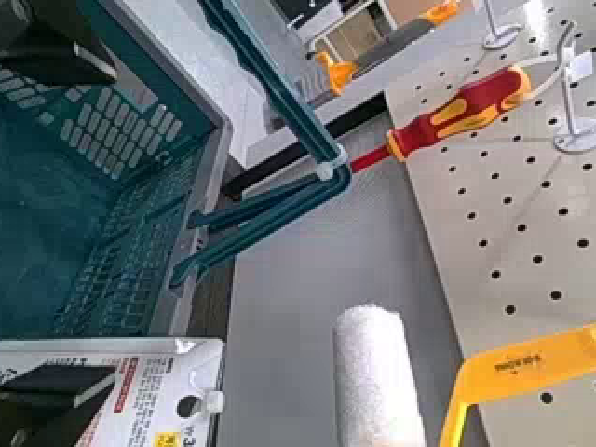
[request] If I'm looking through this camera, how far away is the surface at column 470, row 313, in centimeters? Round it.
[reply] That's 28 centimeters.
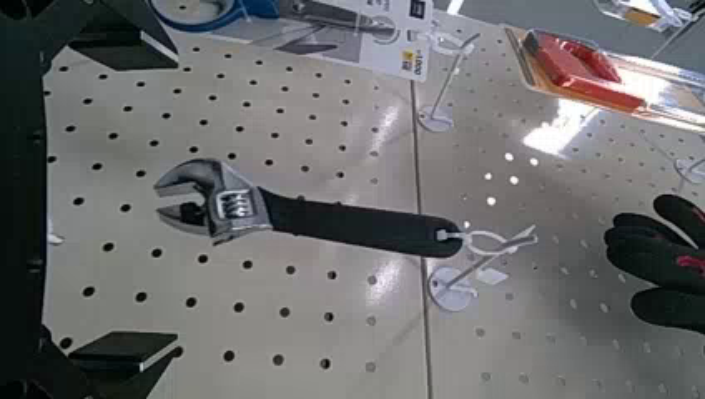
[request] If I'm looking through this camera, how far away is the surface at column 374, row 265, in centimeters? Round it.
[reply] That's 26 centimeters.
